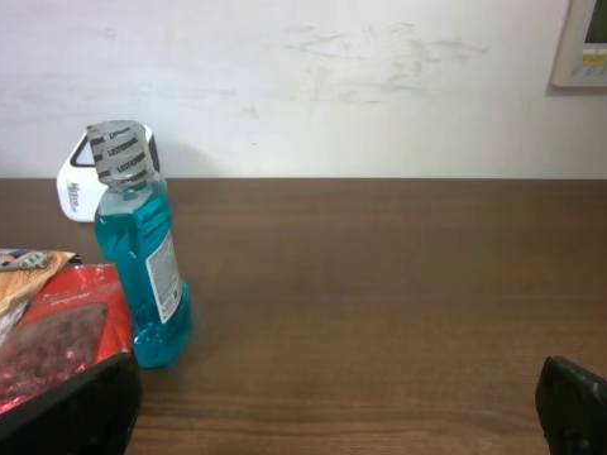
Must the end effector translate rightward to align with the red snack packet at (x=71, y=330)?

no

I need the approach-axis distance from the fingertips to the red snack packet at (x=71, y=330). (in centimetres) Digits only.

15.9

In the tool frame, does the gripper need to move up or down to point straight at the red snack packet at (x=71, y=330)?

down

